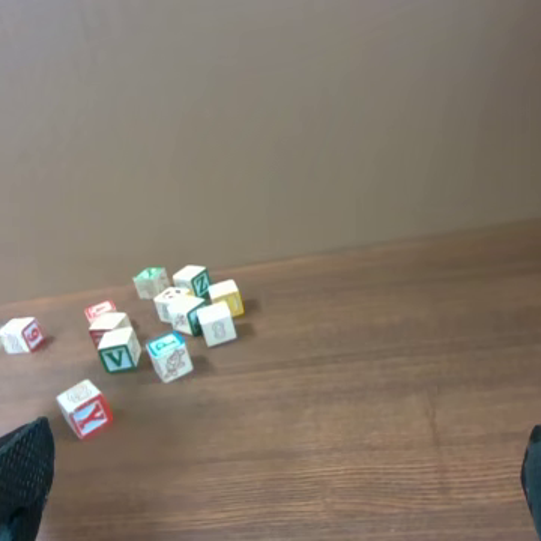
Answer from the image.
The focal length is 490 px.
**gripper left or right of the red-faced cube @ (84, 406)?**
Right

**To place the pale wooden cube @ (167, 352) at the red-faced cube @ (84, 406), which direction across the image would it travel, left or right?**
Left

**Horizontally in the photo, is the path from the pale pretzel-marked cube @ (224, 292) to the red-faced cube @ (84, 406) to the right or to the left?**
Left

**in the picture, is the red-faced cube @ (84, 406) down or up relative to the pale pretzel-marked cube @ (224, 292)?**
Down

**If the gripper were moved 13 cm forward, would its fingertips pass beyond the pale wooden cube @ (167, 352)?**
Nope

